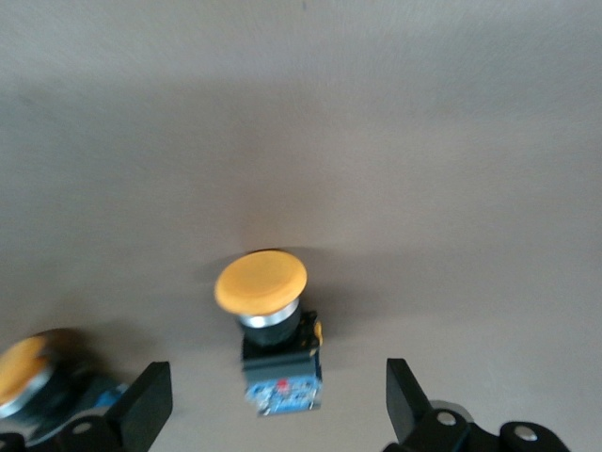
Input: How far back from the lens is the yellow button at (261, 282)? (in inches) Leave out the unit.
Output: 6.1
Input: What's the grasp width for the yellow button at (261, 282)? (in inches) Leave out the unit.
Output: 1.5
